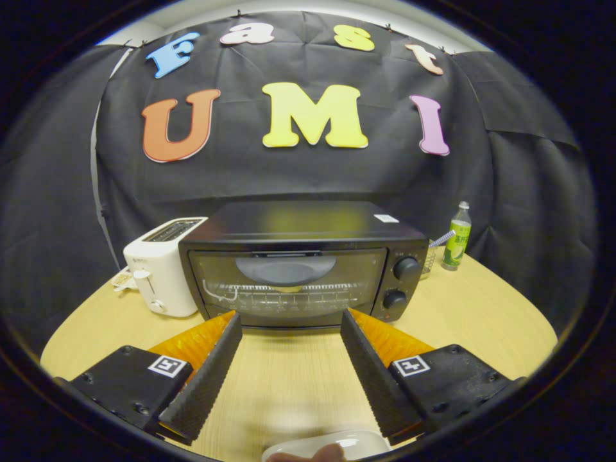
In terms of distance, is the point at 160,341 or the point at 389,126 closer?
the point at 160,341

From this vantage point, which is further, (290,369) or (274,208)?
(274,208)

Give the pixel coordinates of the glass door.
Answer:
(287, 285)

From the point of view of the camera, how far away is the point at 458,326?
0.901 ft

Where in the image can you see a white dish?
[326, 444]

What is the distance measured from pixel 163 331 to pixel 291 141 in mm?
661

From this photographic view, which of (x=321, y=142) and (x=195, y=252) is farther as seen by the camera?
(x=321, y=142)

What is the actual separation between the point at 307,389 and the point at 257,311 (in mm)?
143

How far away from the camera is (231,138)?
575mm

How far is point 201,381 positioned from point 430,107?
1008mm

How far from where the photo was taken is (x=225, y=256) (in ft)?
0.749

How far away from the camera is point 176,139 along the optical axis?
21.37 inches

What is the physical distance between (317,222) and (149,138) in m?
0.720

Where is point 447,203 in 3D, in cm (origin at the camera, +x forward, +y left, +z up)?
(72.5, -57.9, 13.8)

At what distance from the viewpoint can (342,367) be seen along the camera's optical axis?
0.750ft

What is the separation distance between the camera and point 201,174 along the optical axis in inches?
23.06

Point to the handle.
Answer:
(286, 255)

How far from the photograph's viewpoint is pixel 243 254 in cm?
22.9

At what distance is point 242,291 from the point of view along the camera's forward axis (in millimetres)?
249

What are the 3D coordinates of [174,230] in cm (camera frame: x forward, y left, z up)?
(36.0, 26.6, 0.5)
